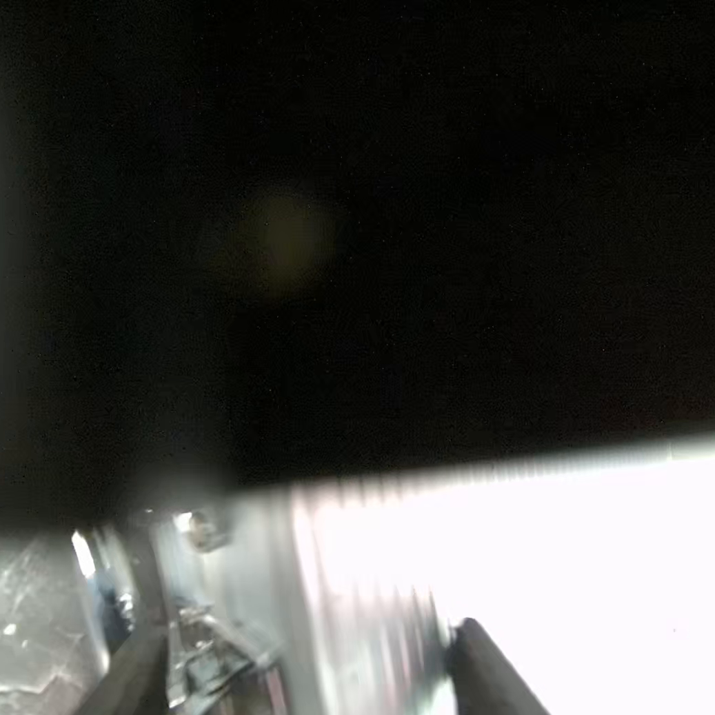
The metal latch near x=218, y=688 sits 0.02m from the gripper's fingertips.
